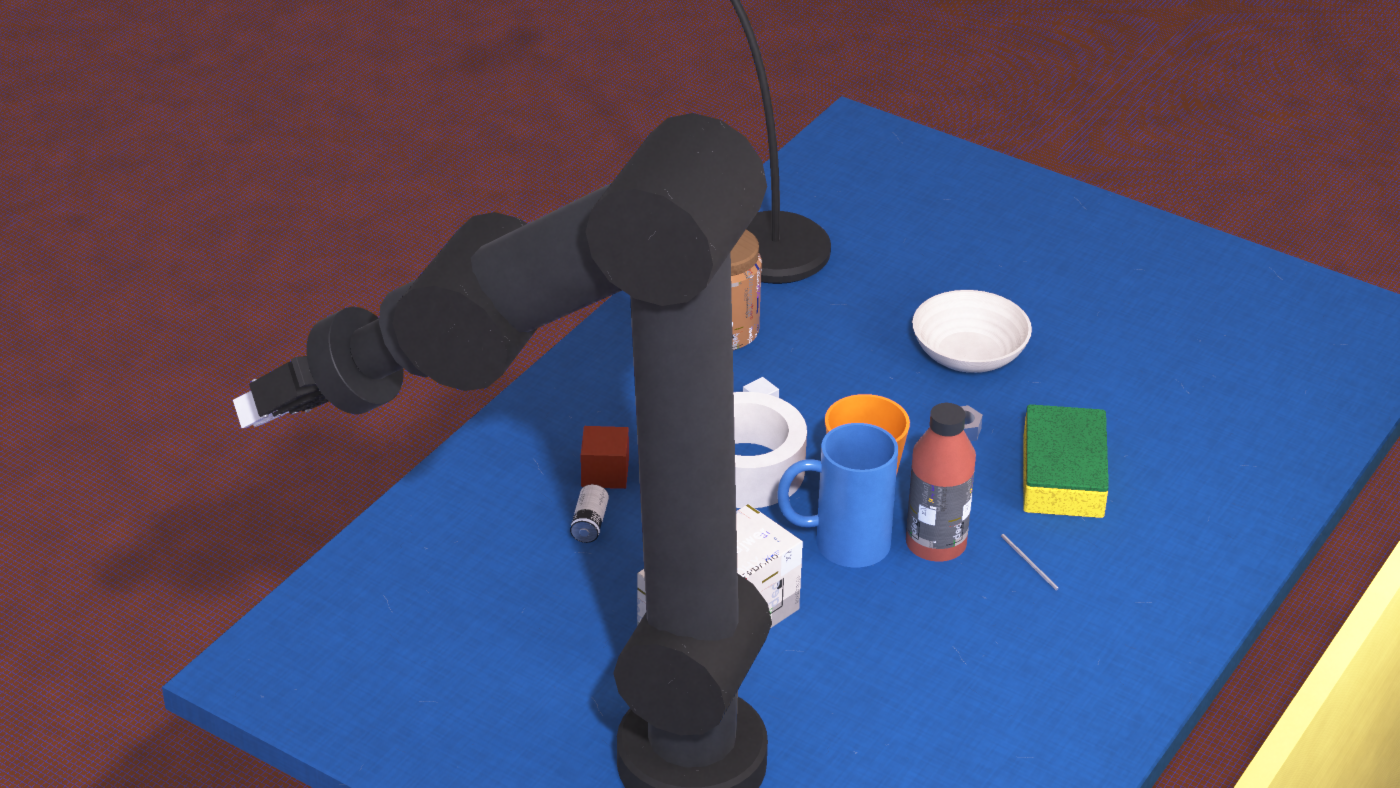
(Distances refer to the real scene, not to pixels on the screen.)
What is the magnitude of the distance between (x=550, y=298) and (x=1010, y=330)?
32.05 inches

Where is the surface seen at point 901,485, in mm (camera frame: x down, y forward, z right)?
(84, 2411, 184)

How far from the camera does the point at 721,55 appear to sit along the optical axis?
4532 millimetres

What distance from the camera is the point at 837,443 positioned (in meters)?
2.309

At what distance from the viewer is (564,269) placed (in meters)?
1.838

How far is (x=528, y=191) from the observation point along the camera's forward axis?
13.796 ft

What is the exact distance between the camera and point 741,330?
2545mm

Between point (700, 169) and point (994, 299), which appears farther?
point (994, 299)

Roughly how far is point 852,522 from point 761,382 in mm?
243

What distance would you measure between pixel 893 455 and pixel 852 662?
0.599 feet

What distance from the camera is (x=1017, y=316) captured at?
2565 millimetres

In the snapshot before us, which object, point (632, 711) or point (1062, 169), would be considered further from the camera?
point (1062, 169)

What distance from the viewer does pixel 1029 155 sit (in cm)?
430.3

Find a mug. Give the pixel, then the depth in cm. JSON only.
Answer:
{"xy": [850, 494], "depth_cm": 227.2}

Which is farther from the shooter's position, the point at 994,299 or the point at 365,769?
the point at 994,299

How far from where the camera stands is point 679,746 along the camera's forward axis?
6.811 feet

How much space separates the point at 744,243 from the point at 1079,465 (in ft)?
1.285

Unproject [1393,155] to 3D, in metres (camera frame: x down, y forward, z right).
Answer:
(-0.390, 4.317, 1.135)
